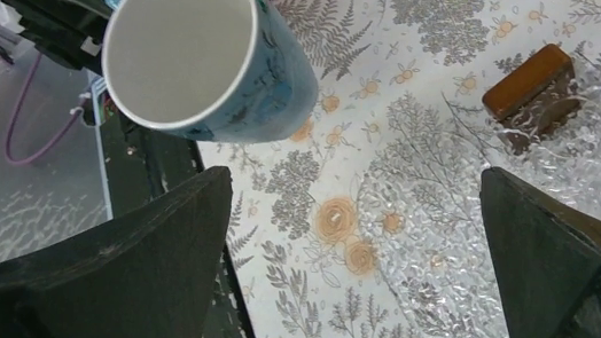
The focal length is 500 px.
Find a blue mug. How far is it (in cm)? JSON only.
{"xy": [209, 77], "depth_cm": 26.3}
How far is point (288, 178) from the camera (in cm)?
47.5
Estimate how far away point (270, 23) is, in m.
0.22
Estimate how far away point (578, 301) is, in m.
0.08
